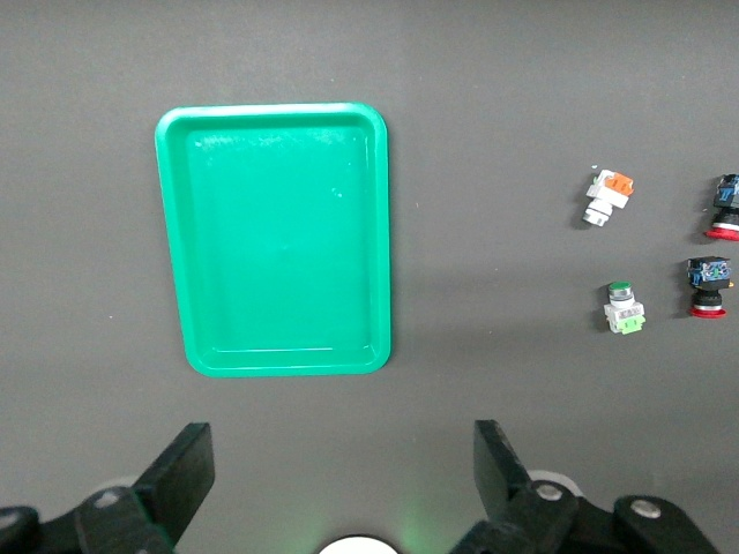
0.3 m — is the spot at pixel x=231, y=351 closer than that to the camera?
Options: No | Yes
No
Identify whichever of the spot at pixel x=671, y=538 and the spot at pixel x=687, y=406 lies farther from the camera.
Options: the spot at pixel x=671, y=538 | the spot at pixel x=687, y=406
the spot at pixel x=687, y=406
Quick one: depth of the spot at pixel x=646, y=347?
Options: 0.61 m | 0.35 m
0.61 m
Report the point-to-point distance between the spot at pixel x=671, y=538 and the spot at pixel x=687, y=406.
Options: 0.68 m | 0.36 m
0.68 m
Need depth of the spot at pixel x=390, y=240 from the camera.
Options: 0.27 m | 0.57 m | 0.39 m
0.57 m
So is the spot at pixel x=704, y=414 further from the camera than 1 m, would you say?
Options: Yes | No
No
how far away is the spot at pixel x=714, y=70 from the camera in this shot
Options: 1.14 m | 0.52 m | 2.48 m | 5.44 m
0.52 m
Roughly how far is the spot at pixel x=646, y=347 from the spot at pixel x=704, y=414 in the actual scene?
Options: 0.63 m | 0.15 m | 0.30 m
0.15 m
